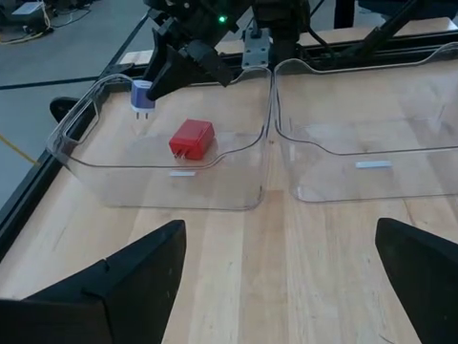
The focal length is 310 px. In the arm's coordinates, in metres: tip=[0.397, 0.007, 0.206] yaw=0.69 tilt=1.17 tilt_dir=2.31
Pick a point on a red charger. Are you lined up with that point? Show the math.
Red charger: at (191, 140)
Where the gripper would land, going straight down: below the image
Offset right in the image ≈ -0.116 m
Offset up in the image ≈ 0.289 m
Image right, in the arm's axes = (cos(yaw), sin(yaw)) = (cos(0.69), sin(0.69)) = (0.771, 0.637)
Image up, in the arm's axes = (-sin(yaw), cos(yaw)) = (-0.637, 0.771)
Move = offset right · image right + offset up · image up = -0.116 · (0.771, 0.637) + 0.289 · (-0.637, 0.771) = (-0.274, 0.149) m
Goal = tip + move = (0.397, 0.007) + (-0.274, 0.149) = (0.123, 0.156) m
Distance to move = √((-0.274)² + 0.149²) = 0.312 m
Lined up (within 0.02 m)? 0.312 ≥ 0.02, so no
